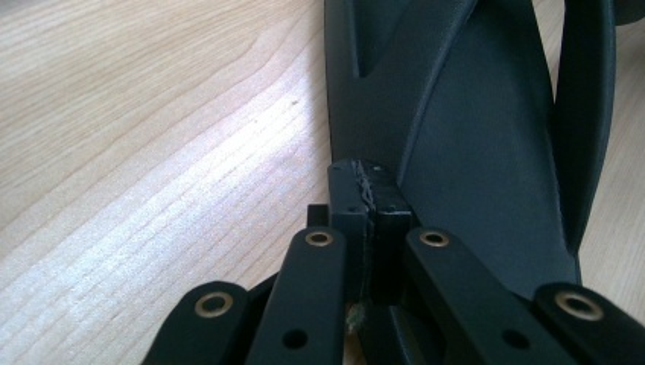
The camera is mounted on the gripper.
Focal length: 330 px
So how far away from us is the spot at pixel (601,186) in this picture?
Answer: 17.7cm.
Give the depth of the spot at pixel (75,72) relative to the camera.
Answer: 12.6cm.
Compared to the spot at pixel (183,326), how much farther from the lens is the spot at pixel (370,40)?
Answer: 7.1cm.
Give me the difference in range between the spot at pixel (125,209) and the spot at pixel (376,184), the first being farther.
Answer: 2.6cm.
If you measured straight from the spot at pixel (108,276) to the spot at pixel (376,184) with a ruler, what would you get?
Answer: 9.2cm.
